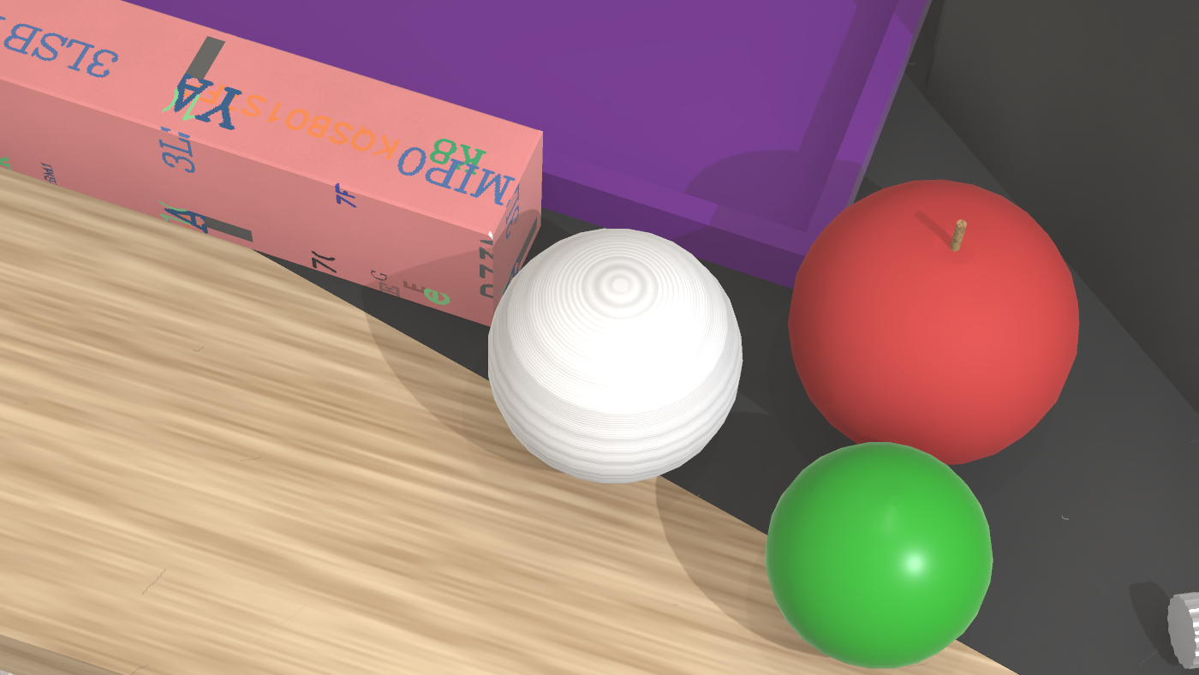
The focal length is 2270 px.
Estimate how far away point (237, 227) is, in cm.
64.0
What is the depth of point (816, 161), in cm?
66.8
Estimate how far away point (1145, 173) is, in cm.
60.0
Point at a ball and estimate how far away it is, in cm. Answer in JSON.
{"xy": [614, 355], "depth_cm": 55.9}
